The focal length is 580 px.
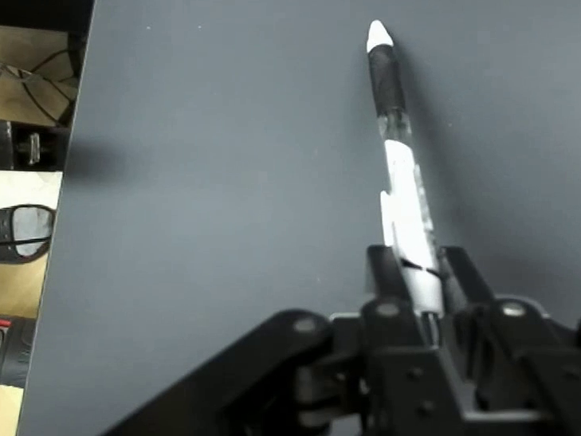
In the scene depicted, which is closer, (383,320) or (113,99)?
(383,320)

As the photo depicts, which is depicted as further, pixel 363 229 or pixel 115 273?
pixel 115 273

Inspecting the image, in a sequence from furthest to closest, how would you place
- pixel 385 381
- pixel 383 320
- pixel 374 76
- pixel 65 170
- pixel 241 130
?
1. pixel 65 170
2. pixel 241 130
3. pixel 374 76
4. pixel 383 320
5. pixel 385 381

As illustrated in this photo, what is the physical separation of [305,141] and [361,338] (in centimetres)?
13.1

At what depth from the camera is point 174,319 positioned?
259 millimetres

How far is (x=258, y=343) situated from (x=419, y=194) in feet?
0.288

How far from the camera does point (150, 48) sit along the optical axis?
10.36 inches

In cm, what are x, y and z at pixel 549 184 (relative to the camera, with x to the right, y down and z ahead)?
(9.7, -1.2, 21.4)

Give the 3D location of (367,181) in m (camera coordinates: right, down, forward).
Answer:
(0.031, -0.015, 0.235)

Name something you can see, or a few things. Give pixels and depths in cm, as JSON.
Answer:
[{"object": "clamp", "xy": [25, 146], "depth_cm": 28.1}]

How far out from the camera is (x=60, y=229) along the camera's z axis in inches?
10.88

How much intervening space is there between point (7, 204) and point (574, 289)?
1.145 metres

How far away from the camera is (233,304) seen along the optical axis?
251mm

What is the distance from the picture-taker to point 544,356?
0.101 metres

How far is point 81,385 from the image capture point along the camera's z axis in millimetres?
273

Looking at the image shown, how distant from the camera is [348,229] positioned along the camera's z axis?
0.776 feet

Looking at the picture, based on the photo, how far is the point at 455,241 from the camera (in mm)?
224

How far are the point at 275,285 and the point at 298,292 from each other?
0.010 meters
